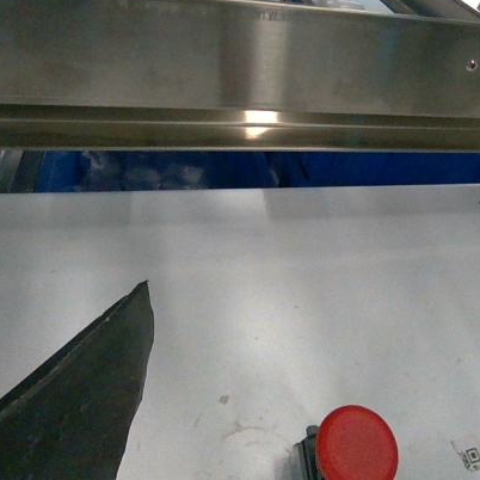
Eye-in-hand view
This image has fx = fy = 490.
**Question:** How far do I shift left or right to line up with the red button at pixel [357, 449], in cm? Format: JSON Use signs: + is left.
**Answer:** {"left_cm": -1.3}

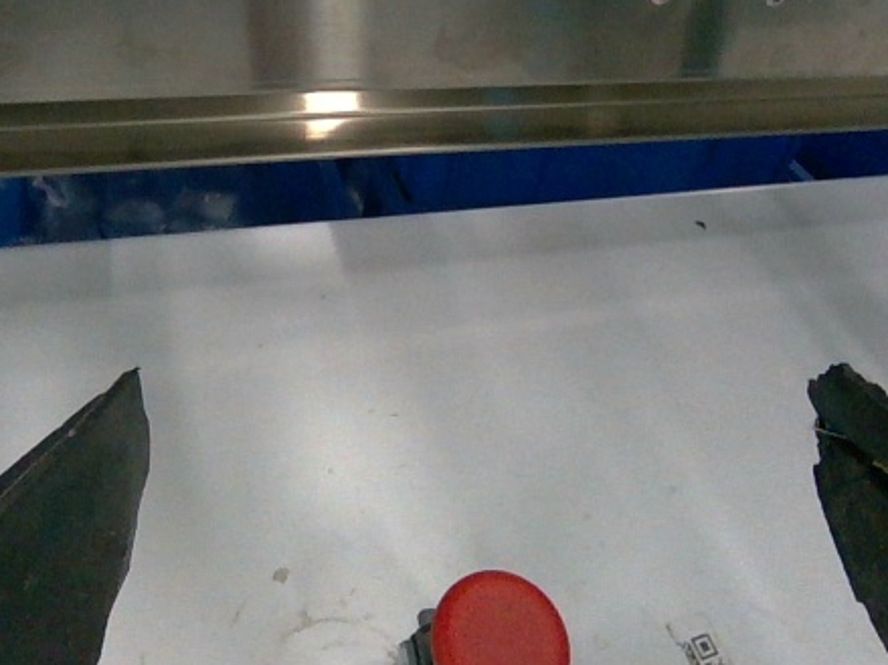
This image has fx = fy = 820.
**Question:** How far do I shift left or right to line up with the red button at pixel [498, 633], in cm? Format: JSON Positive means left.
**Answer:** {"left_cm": -1.5}

